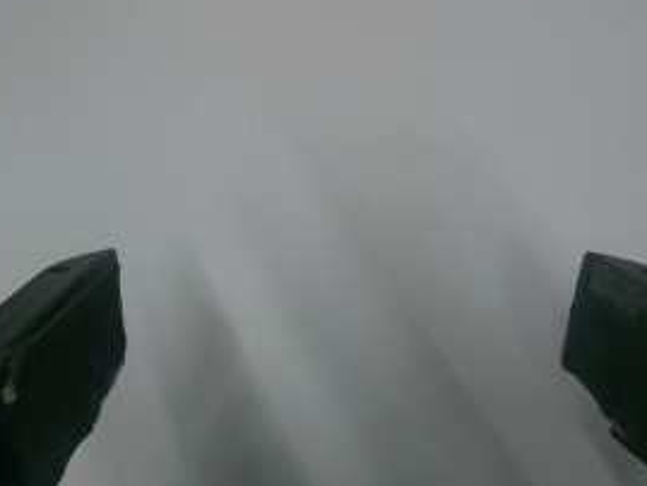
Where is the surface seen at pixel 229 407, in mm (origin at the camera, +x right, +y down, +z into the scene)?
(-22, 39, 122)

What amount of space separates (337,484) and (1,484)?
0.236 feet

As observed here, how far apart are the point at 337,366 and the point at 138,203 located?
74mm

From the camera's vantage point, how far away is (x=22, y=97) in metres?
0.170

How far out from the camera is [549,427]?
12.0 cm

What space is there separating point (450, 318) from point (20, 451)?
0.100m

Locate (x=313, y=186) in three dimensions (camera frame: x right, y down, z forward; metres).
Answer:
(-0.003, -0.016, 0.152)

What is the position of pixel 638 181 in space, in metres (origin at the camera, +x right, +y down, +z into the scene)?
(0.089, -0.017, 0.153)

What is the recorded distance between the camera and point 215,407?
4.78 inches

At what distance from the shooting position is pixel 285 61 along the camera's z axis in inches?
6.95

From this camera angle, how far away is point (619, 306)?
0.082m

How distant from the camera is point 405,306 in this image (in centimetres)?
13.4

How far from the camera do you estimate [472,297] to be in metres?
0.136

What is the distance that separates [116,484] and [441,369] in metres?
0.079

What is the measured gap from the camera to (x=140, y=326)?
0.430ft

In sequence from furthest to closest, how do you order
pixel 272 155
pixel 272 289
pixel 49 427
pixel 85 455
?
pixel 272 155 → pixel 272 289 → pixel 85 455 → pixel 49 427

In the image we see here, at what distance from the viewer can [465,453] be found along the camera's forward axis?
11.7 cm

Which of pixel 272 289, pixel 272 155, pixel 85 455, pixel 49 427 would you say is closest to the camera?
pixel 49 427

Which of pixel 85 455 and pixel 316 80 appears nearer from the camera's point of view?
pixel 85 455

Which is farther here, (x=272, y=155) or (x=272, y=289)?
(x=272, y=155)

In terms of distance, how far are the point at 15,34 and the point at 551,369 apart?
206mm

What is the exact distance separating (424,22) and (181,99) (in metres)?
0.089

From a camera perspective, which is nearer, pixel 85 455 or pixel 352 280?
pixel 85 455
